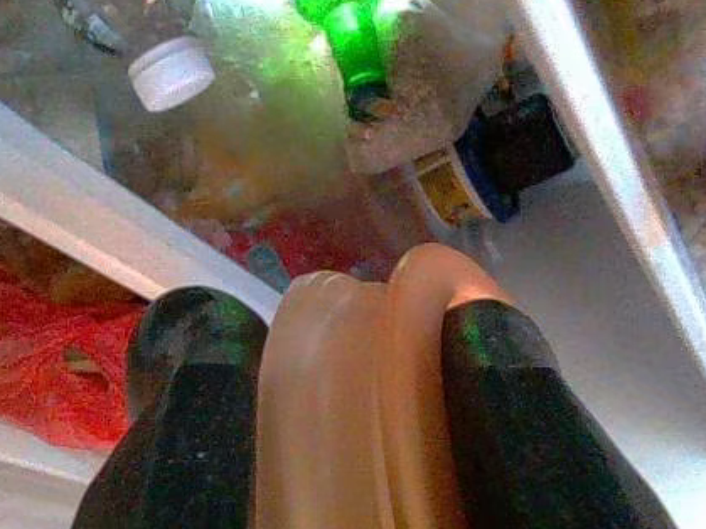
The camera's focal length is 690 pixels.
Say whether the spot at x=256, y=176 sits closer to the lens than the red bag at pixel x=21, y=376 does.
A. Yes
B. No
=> B
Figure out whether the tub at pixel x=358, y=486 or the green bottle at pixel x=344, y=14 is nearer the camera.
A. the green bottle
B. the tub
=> B
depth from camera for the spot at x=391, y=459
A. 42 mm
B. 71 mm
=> B
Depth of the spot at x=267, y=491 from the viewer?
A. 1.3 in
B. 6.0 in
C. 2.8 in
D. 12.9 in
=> C
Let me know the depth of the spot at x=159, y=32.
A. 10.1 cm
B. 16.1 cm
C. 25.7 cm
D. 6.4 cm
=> C
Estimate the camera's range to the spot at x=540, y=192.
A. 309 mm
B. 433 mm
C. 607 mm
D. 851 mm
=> C
